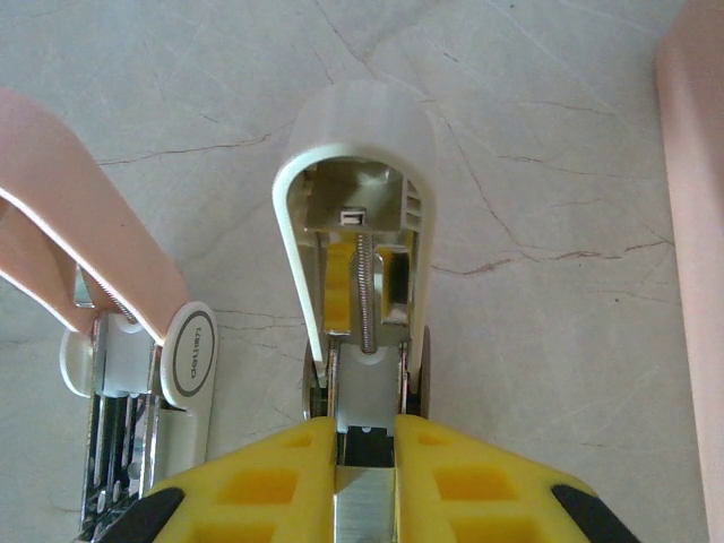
Which one is closer to the lens, the spot at pixel (x=200, y=42) or the spot at pixel (x=358, y=353), in this image?

the spot at pixel (x=358, y=353)

From the camera, how far is the spot at pixel (x=658, y=135)?

4.6 inches

How far are the spot at pixel (x=658, y=135) and the spot at pixel (x=200, y=42) from each other?

5.3 inches

Q: distance between the spot at pixel (x=281, y=363) and the spot at pixel (x=422, y=484)?

2.6 inches

